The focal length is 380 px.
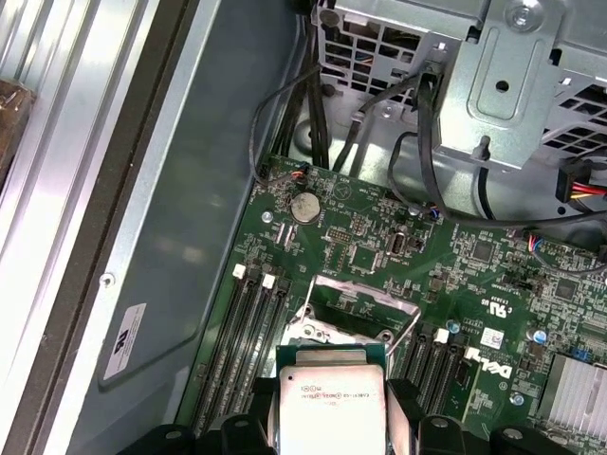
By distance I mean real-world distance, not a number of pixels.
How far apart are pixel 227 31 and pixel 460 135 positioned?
0.375ft

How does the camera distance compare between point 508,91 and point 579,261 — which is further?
point 579,261

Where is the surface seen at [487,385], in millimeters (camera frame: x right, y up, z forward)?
(122, -101, 245)

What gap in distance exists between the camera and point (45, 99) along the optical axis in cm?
30.6

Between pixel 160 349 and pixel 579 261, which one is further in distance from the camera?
pixel 579 261

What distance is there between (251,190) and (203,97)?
115 millimetres

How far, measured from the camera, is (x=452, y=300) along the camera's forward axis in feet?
0.82

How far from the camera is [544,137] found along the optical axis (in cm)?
24.6

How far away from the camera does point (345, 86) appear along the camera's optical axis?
26.9 cm

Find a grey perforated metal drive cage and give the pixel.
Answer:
(512, 85)

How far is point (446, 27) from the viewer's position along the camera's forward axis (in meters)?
0.18

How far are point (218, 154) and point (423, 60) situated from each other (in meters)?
0.12

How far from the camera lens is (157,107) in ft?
0.38

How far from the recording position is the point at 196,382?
25.7 cm

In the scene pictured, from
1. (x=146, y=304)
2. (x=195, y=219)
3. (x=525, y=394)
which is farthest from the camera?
(x=525, y=394)

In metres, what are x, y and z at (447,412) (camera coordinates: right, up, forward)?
(0.093, -0.117, 0.241)

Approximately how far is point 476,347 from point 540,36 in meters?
0.18

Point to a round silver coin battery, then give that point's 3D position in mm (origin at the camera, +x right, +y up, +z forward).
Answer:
(303, 208), at (0, 17, 255)

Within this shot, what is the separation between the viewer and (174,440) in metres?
0.10
